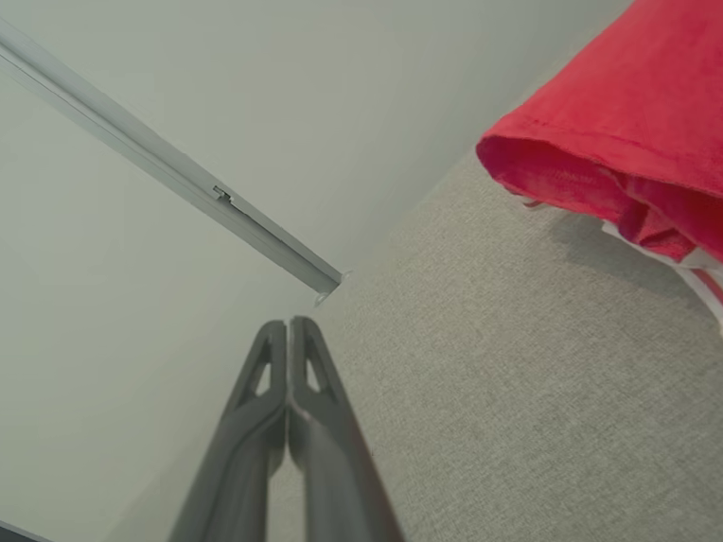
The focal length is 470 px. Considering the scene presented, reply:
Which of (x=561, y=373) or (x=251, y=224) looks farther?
(x=251, y=224)

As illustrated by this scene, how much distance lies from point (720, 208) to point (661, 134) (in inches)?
1.20

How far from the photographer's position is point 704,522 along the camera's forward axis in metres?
0.163

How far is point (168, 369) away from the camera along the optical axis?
86.2cm

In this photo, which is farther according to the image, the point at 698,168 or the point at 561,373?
the point at 561,373

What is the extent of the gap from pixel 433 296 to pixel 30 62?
0.651m

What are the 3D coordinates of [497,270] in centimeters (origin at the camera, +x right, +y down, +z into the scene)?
(8.1, 0.0, 30.6)

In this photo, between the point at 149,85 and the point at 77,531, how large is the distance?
1.085 m

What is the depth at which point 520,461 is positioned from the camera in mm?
215

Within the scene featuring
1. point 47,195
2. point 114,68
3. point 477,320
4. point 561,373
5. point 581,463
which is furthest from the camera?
point 47,195

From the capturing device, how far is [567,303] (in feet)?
0.827

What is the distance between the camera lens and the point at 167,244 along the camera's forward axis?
2.461 feet

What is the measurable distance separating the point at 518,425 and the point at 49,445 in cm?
105.4

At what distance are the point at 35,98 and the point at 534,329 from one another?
2.373 feet

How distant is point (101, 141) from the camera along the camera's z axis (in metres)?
0.659

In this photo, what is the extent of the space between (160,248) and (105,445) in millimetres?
505

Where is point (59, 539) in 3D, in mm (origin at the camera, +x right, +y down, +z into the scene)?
(-759, 684, 1035)

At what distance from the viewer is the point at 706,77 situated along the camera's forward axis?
17.8 cm

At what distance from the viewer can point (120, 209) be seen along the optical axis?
2.331 feet

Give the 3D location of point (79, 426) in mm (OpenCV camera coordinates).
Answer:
(-596, 330, 891)

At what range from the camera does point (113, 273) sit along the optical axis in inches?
29.76

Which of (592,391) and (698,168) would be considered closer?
(698,168)

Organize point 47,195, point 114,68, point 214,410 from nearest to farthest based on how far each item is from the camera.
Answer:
point 114,68, point 47,195, point 214,410
